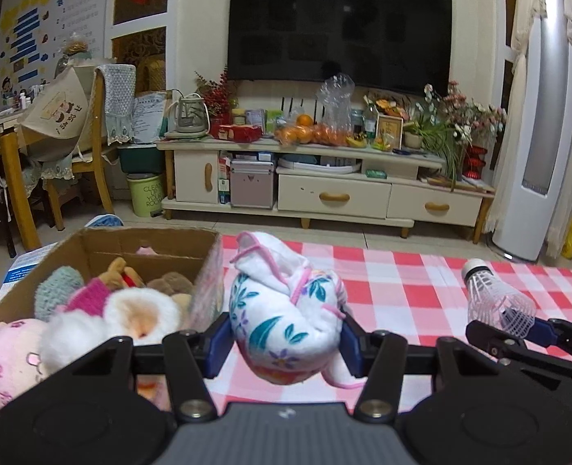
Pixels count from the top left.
the knotted floral cloth at pixel column 288, row 325 to the spot at column 173, row 17 straight line - 1.82 meters
distance camera to the knotted floral cloth at pixel column 288, row 325 - 0.12 meters
direct distance the spot at column 179, row 374–the spot at column 268, row 69 - 1.58 meters
deeper of the spot at column 179, row 374 and the spot at column 304, row 24 - the spot at column 304, row 24
straight-line distance the spot at column 523, row 144 to the spot at column 304, row 24 - 1.24 meters
the spot at column 268, row 69 depth value - 1.39 meters
true distance the spot at column 250, row 20 to the spot at column 507, row 108 - 1.46 meters
more remote of the spot at column 173, row 17 and the spot at column 523, row 144 - the spot at column 173, row 17
